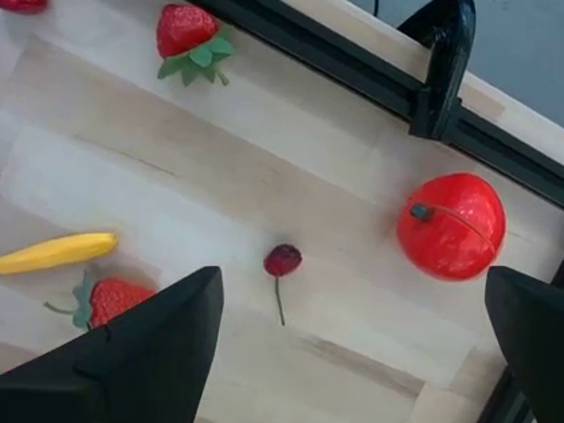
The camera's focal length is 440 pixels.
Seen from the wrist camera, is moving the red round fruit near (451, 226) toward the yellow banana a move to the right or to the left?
left
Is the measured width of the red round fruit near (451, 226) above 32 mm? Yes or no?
Yes.
